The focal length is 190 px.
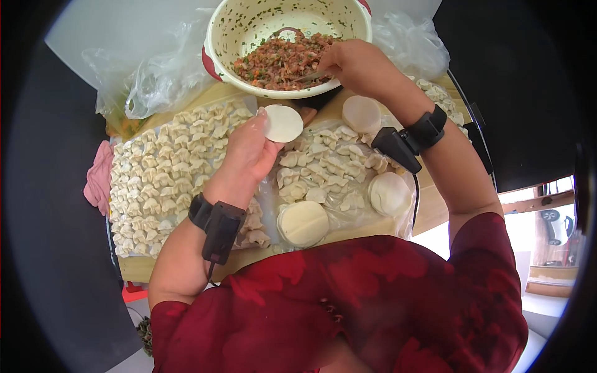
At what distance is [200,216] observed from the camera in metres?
0.214

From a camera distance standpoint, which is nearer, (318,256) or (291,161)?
(318,256)

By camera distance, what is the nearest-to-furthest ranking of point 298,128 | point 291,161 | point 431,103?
point 431,103 → point 298,128 → point 291,161

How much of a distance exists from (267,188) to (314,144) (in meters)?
0.117

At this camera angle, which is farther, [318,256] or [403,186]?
[403,186]

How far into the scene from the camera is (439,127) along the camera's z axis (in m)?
0.173

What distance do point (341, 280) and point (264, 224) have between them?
0.171 m

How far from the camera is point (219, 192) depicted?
225 mm

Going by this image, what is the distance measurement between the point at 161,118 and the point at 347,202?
49.6cm

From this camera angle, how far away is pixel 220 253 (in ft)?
0.647

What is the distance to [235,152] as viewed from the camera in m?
0.232

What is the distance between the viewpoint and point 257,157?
0.246 meters

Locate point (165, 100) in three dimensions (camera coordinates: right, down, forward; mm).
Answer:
(-317, -208, 345)

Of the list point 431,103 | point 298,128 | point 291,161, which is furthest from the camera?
point 291,161

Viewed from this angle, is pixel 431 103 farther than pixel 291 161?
No

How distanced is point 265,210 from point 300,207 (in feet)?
0.196

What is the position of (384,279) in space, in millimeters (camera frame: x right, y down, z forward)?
(99, 106, 184)

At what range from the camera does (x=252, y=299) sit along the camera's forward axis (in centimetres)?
19.2

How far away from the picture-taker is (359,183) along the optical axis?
0.351 m

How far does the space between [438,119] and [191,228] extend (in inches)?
13.14

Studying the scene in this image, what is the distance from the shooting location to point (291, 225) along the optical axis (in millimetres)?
303

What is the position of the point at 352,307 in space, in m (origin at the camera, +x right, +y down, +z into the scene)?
(0.059, 0.130, 0.169)

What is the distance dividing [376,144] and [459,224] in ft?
0.549
